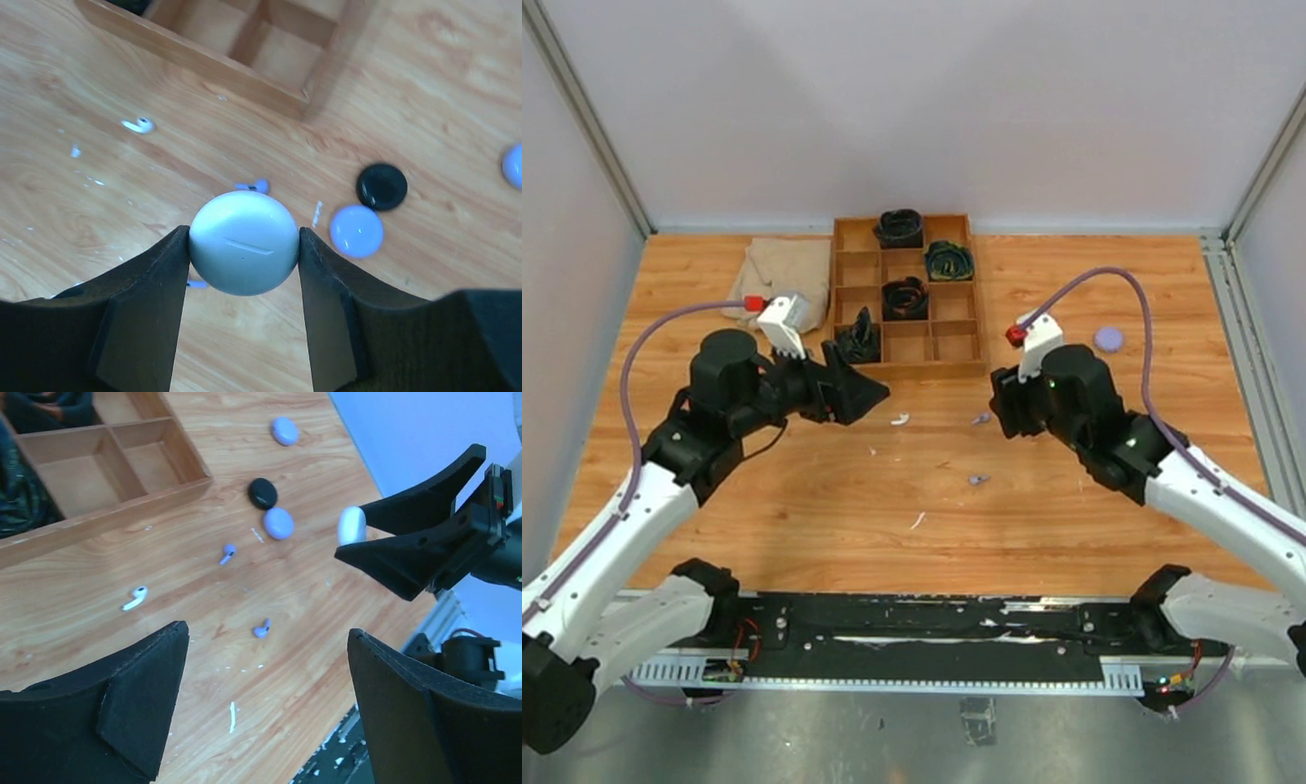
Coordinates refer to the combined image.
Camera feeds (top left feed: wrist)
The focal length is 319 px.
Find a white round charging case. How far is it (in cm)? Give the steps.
Pixel: (243, 242)
Edge pixels: (189, 242), (297, 242)
Span in the image = 297 - 189 = 108 px
True span ~ 4.5 cm
Depth = focal length * true span / span in the image = 319 * 4.5 / 108 = 13.3 cm
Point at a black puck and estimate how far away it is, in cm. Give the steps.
Pixel: (382, 186)
Edge pixels: (356, 186), (407, 186)
Span in the image = 407 - 356 = 51 px
True span ~ 4.8 cm
Depth = focal length * true span / span in the image = 319 * 4.8 / 51 = 30.0 cm
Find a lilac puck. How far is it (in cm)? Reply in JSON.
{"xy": [356, 230], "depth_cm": 29.2}
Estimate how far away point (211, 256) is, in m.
0.13
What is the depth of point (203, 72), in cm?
32.6
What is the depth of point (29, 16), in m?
0.35
